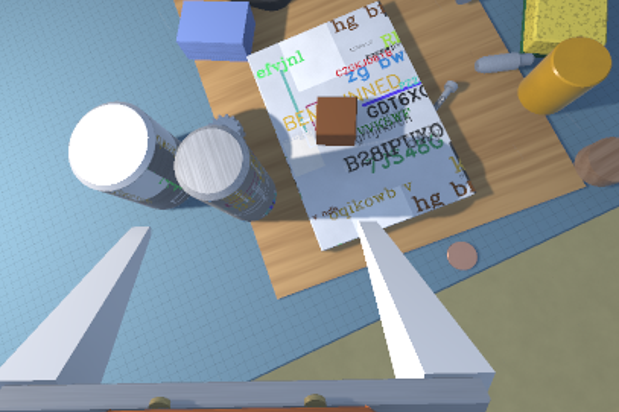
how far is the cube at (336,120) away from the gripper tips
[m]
0.207

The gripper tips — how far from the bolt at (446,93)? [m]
0.293

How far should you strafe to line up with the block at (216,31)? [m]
0.048 to the left

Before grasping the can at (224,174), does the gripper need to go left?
Yes.

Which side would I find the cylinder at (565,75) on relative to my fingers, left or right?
right

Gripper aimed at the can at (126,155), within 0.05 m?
No.

